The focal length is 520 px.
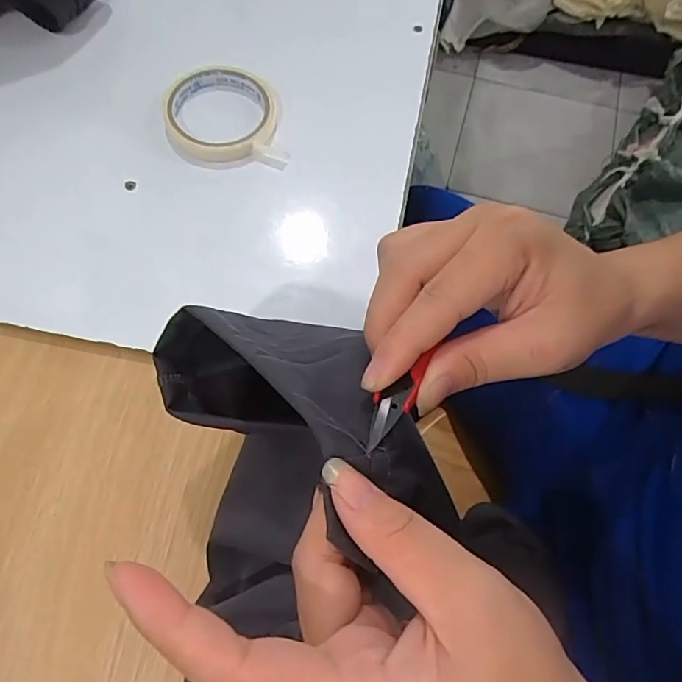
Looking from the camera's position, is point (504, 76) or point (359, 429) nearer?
point (359, 429)

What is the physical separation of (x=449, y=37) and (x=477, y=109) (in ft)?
0.74

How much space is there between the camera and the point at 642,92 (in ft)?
4.97

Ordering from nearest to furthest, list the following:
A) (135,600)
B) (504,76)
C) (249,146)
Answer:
1. (135,600)
2. (249,146)
3. (504,76)

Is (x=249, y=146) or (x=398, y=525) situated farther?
(x=249, y=146)

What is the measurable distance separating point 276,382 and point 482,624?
0.11 metres

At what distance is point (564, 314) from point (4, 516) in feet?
1.14

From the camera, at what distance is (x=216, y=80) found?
0.45 m

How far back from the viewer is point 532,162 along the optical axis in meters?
1.39

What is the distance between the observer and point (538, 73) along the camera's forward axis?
1.51 m

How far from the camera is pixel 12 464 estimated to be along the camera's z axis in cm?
34.1

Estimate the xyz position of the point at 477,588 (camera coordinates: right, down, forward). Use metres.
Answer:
(0.040, 0.073, 0.155)

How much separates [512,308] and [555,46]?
5.244 feet

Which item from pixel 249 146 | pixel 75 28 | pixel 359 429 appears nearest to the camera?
pixel 359 429

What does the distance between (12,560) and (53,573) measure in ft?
0.09

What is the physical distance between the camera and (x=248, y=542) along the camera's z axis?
258 millimetres

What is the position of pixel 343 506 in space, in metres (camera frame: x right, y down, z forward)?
(0.001, 0.054, 0.170)

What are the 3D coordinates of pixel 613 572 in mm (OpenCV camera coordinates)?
(162, 138, 313)

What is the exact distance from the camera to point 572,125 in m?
1.42

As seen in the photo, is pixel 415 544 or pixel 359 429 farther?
pixel 359 429

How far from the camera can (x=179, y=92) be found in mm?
441

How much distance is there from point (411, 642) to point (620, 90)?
175.4 cm

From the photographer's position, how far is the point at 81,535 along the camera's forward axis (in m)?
0.33
